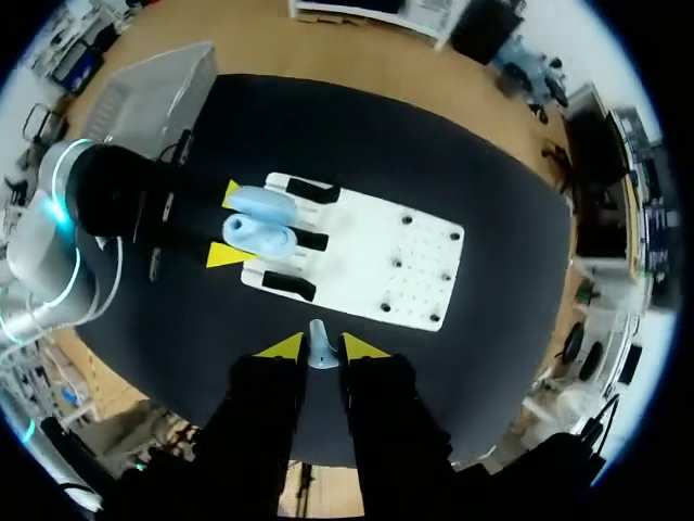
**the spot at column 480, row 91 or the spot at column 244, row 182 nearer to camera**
the spot at column 244, row 182

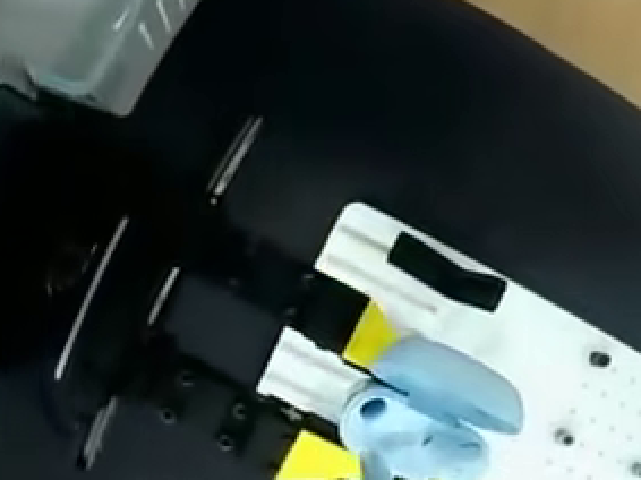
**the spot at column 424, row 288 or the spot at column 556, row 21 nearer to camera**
the spot at column 424, row 288

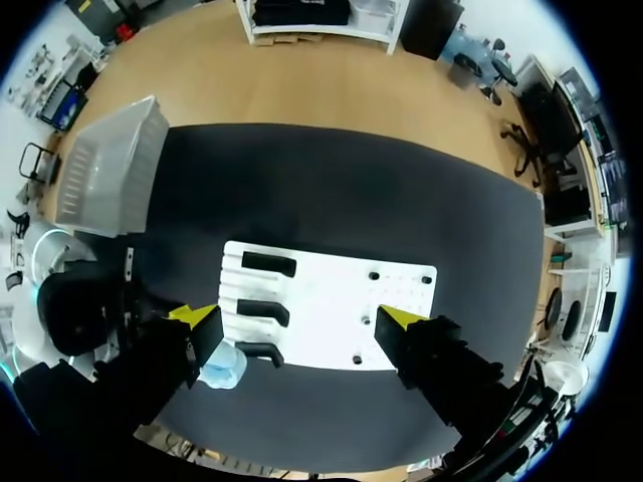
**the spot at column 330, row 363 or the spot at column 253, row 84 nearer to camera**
the spot at column 330, row 363

